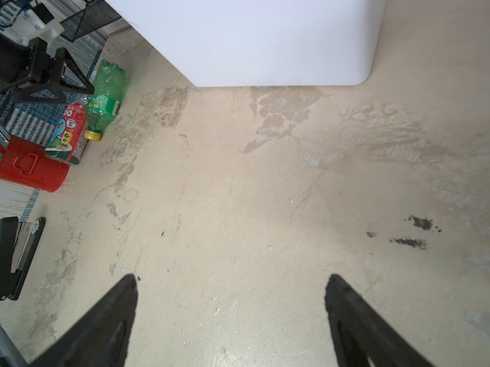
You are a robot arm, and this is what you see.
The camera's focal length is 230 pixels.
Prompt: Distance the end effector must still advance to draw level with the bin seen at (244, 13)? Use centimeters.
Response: approx. 18.7 cm

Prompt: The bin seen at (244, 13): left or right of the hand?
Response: right

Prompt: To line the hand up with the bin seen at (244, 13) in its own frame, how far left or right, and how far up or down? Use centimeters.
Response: right 1.0 cm and up 10.8 cm

